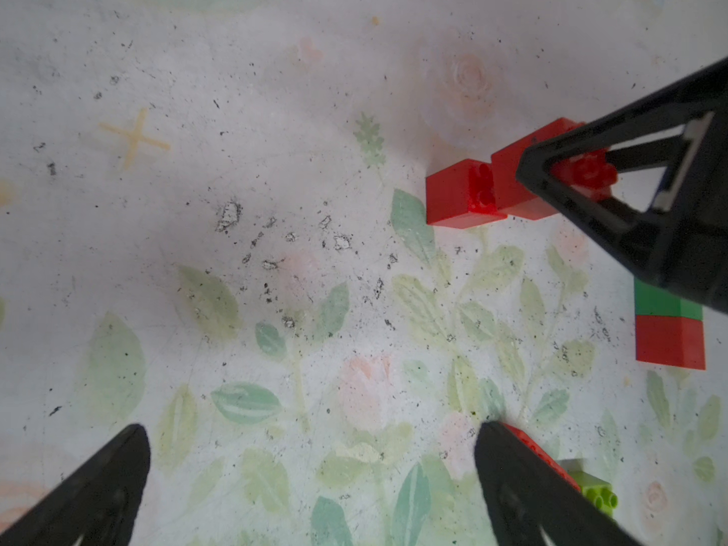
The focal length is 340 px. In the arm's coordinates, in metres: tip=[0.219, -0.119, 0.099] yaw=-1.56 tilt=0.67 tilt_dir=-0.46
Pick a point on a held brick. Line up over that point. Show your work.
Held brick: at (507, 176)
Going straight down, the gripper lands at: (259, 372)
Error right in the picture ≈ 0.122 m
Error up in the picture ≈ 0.099 m
Picture right, in the arm's axes = (cos(yaw), sin(yaw)) = (cos(-1.56), sin(-1.56)) = (0.011, -1.000)
Picture up, in the arm's axes = (-sin(yaw), cos(yaw)) = (1.000, 0.011)
Move = error right * picture right + error up * picture up = 0.122 * (0.011, -1.000) + 0.099 * (1.000, 0.011) = (0.100, -0.121) m
Target = tip + move = (0.219, -0.119) + (0.100, -0.121) = (0.319, -0.240) m
Length of the move = sqrt(0.100^2 + (-0.121)^2) = 0.157 m
Lined up before the move (within 0.02 m)? 0.157 >= 0.02, so no
